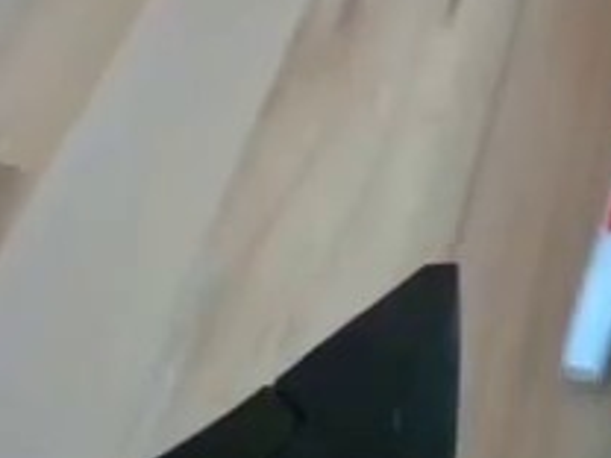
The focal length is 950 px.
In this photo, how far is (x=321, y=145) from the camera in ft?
0.75

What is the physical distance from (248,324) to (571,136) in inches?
3.27

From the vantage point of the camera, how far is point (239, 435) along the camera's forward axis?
0.07 m

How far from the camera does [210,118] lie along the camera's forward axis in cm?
23.8

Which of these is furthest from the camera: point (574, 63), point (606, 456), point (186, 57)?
point (186, 57)

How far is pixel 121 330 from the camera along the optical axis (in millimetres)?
213

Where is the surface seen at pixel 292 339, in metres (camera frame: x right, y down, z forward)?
(-0.002, 0.022, 0.204)

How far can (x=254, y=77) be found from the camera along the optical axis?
242 mm

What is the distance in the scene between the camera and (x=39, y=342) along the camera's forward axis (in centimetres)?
21.6

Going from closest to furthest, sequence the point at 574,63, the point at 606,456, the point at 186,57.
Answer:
the point at 606,456 → the point at 574,63 → the point at 186,57

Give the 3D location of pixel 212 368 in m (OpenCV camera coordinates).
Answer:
(-0.017, 0.028, 0.204)

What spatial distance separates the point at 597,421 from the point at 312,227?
75mm

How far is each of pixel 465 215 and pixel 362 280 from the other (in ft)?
0.09

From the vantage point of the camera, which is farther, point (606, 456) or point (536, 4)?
point (536, 4)

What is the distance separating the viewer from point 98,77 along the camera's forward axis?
0.826 feet

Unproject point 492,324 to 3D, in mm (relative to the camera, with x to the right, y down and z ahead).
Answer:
(39, 20, 195)

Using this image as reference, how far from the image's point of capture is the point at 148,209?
22.8cm

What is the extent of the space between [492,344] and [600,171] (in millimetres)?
48

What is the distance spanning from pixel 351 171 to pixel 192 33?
0.06 m

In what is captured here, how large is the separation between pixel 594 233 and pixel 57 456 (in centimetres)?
11.6

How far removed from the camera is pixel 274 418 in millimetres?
72

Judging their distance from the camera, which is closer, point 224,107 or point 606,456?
point 606,456
